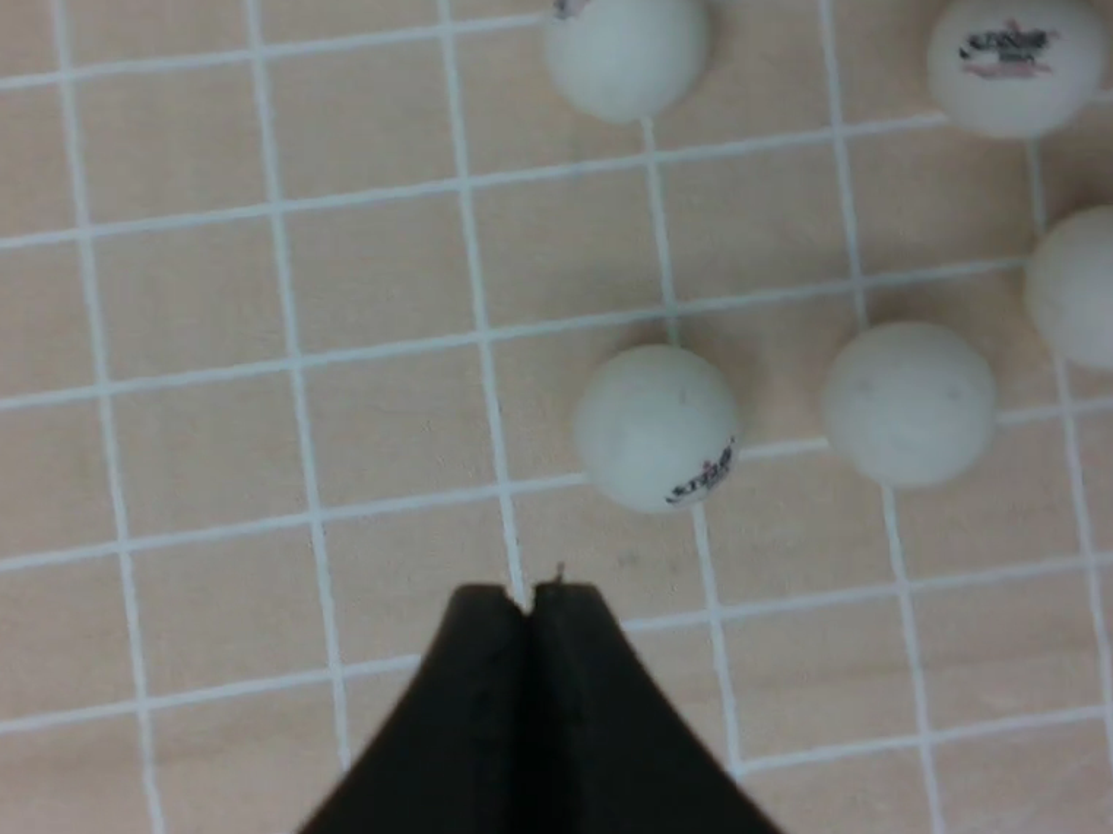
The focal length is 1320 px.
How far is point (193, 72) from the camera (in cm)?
33.2
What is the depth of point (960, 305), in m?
0.335
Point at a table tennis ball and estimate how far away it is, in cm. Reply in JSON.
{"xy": [630, 27], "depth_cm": 29.7}
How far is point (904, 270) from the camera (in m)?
0.335
